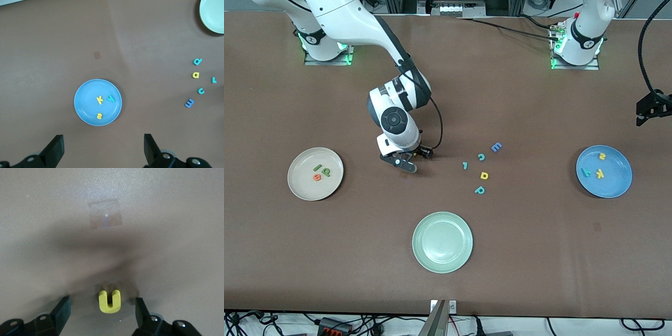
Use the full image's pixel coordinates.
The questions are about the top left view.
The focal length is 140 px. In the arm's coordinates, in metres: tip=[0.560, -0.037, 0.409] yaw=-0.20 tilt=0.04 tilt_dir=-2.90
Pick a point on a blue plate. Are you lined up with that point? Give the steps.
Blue plate: at (98, 102)
Where the gripper would land: (114, 90)
Offset right in the image ≈ -0.066 m
Offset up in the image ≈ -0.050 m
Image right, in the arm's axes = (cos(yaw), sin(yaw)) = (cos(-0.20), sin(-0.20)) = (0.980, -0.199)
Image up, in the arm's axes = (-sin(yaw), cos(yaw)) = (0.199, 0.980)
Move = offset right × image right + offset up × image up = -0.066 × (0.980, -0.199) + (-0.050) × (0.199, 0.980) = (-0.075, -0.036) m
Target = tip + move = (0.560, -0.037) + (-0.075, -0.036) = (0.485, -0.073) m
Distance to move = √((-0.075)² + (-0.036)²) = 0.083 m
Lined up (within 0.02 m)? 0.083 ≥ 0.02, so no
